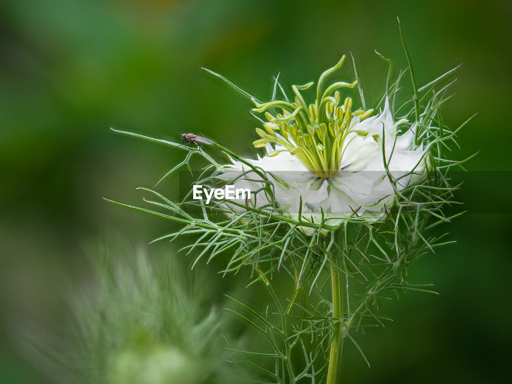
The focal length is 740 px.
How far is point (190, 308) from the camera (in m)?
0.17
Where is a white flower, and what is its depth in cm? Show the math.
Location: (331, 157)
Endpoints: (228, 167), (427, 157)
Apparent size = √((427 − 228)² + (167 − 157)²) = 199 px
Real size ≈ 3.8 cm
Distance from the camera = focal length × real size ÷ apparent size = 740 × 3.8 ÷ 199 = 14.1 cm
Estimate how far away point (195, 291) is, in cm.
17.7
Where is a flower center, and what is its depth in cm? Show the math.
Location: (312, 126)
Endpoints: (253, 143), (372, 112)
Apparent size = √((372 − 253)² + (143 − 112)²) = 123 px
Real size ≈ 2.4 cm
Distance from the camera = focal length × real size ÷ apparent size = 740 × 2.4 ÷ 123 = 14.4 cm
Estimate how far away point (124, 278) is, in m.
0.17
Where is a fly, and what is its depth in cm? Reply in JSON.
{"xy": [195, 140], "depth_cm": 14.6}
